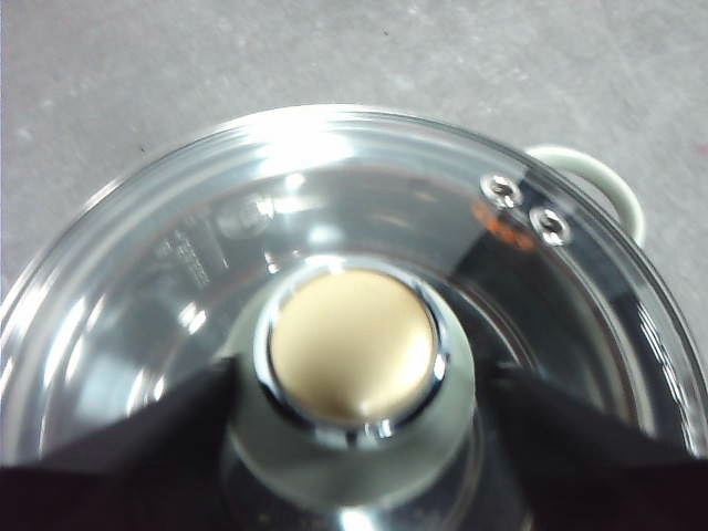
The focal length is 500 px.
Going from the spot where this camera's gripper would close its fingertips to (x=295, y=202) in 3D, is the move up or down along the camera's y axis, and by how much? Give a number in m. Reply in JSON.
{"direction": "up", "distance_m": 0.055}

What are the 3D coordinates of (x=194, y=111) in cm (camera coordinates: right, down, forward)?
(-13.1, -12.1, 39.2)

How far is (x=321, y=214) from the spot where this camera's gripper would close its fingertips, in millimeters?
111

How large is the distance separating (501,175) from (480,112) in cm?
20.8

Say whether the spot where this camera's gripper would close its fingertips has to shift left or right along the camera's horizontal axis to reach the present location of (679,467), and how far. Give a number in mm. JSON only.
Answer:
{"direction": "right", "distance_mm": 37}

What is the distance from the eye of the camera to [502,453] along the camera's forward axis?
0.366ft

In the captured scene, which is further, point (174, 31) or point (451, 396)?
point (174, 31)

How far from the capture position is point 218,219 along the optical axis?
214mm

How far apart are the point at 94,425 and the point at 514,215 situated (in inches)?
7.23

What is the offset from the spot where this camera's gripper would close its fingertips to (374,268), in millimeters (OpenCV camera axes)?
(3, -26, 4)

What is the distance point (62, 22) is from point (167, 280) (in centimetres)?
35.5

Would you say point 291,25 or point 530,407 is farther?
point 291,25

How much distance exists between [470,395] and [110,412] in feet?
0.463

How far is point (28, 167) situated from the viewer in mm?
367

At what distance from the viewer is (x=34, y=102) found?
0.392 m

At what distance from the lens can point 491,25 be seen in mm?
451

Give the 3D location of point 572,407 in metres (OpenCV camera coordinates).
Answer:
(0.041, 0.027, 0.097)

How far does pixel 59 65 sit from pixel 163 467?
1.432ft

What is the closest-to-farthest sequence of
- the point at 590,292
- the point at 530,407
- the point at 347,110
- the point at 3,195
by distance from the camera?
the point at 530,407 → the point at 590,292 → the point at 347,110 → the point at 3,195

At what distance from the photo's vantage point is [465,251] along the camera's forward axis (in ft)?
0.756

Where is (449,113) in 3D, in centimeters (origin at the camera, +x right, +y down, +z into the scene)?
(7.0, -12.2, 40.1)

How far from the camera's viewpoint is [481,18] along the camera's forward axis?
1.492 feet

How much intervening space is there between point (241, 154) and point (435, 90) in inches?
9.78

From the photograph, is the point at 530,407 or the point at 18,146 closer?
the point at 530,407

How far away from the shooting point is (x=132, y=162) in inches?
14.61

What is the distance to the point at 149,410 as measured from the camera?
0.097 m

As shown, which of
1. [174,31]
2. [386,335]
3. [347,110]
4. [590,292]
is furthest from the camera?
[174,31]
